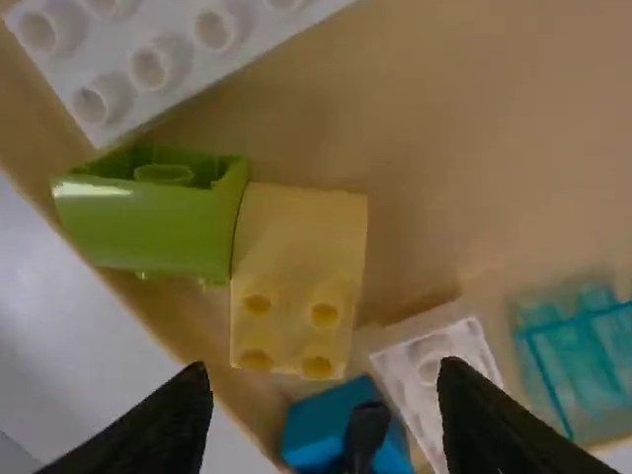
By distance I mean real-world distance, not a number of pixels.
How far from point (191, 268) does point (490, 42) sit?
87 mm

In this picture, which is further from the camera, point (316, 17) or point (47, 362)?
point (47, 362)

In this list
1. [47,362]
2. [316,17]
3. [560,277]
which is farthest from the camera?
[47,362]

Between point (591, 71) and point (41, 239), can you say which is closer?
point (591, 71)

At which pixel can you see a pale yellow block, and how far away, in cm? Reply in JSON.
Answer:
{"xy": [298, 282], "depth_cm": 9.5}

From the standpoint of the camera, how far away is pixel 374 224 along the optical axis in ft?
0.356

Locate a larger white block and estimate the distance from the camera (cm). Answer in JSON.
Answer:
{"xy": [168, 49], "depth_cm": 8.5}

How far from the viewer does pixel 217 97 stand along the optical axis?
0.096m

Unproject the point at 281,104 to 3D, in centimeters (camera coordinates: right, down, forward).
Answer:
(-1.1, -3.4, 9.6)

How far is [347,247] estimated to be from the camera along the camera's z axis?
0.308 ft

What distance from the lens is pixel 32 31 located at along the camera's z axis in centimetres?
8.5

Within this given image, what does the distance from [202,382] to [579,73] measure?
11.5 cm

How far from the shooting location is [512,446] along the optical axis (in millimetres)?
60

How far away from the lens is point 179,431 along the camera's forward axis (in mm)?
75

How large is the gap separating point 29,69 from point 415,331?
12.3 cm

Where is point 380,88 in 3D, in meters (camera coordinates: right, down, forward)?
(0.014, -0.037, 0.094)

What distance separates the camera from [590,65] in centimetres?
9.0

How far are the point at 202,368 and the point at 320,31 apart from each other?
0.083 meters

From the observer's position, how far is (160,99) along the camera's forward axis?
0.295ft
